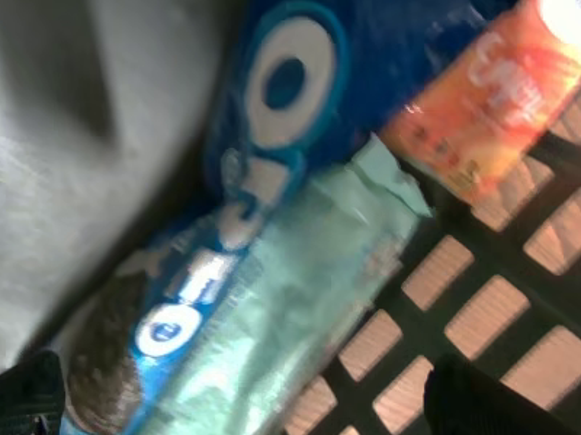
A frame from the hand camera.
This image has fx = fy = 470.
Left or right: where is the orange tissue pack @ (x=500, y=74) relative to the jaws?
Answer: right
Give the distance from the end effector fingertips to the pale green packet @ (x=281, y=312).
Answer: 3.2cm
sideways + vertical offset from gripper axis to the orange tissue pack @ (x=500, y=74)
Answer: 7.0cm right and 5.0cm up
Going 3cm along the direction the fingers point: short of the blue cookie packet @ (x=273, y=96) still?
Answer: yes
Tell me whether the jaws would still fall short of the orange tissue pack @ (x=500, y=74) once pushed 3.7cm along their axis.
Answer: yes
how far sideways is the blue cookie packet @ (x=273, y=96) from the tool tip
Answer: 0.8cm right
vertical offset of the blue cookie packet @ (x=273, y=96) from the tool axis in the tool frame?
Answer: 4.8cm up
